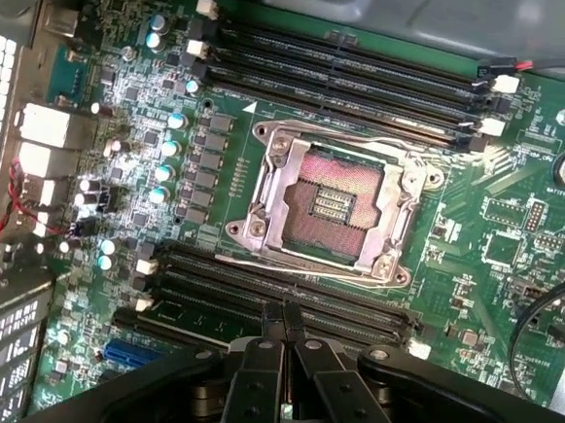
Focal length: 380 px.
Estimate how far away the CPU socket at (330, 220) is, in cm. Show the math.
Real span ~ 7.6 cm
Endpoints: (320, 275), (347, 135)
Span in the image = sqrt((347 - 320)**2 + (275 - 135)**2) = 143 px
Distance from the camera = focal length * real span / span in the image = 380 * 7.6 / 143 = 20.2 cm
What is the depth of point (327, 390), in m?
0.08
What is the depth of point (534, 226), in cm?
19.5
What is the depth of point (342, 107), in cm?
19.7
